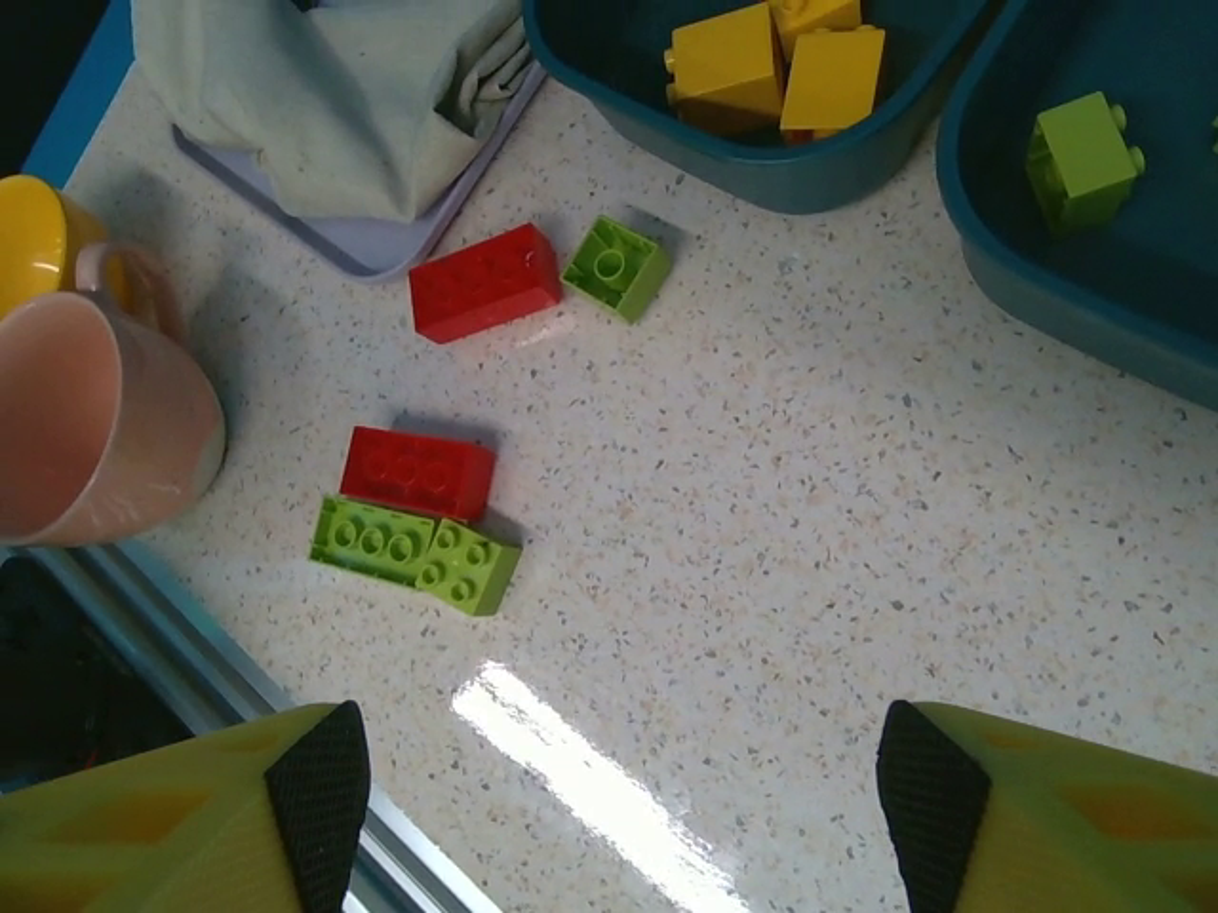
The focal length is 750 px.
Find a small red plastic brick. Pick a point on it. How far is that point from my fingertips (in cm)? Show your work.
Where the fingertips would meet: pixel (622, 740), depth ~ 9.3 cm
Small red plastic brick: pixel (501, 280), depth ~ 32.0 cm
Forward = object depth - fingertip depth = 32.0 - 9.3 = 22.7 cm
Right of the fingertips ~ -4.9 cm
Down from the fingertips ~ -11.3 cm
Straight-line distance = sqrt(forward**2 + right**2 + down**2) = sqrt(22.7**2 + (-4.9)**2 + (-11.3)**2) = 25.8 cm
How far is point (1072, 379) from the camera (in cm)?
25.5
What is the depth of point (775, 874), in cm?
26.3
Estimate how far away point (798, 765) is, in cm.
26.7
